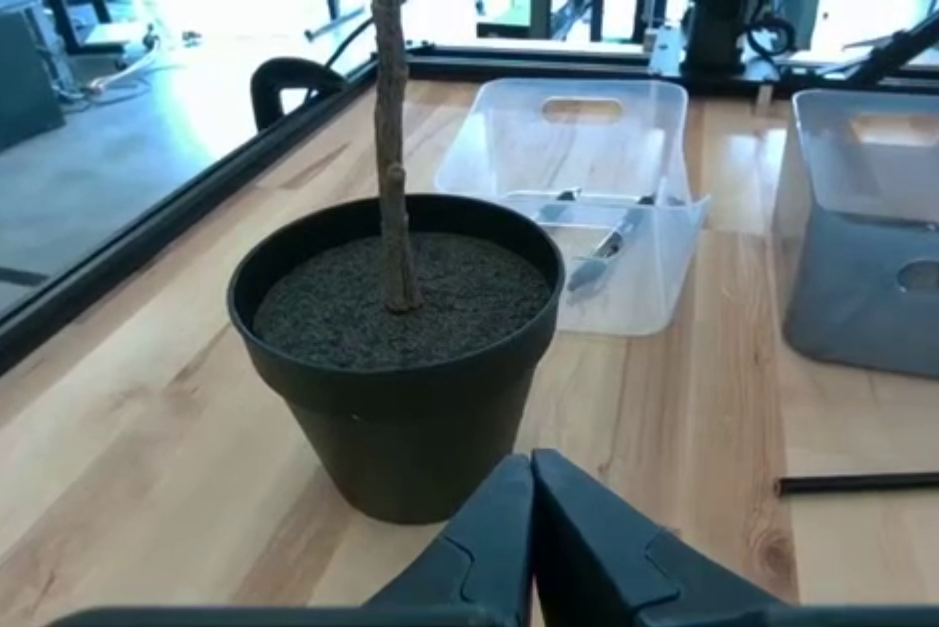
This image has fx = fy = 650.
- What distance is the plant pot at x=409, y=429 from the robot's fingertips?
A: 3.1 inches
B: 4.4 inches
- B
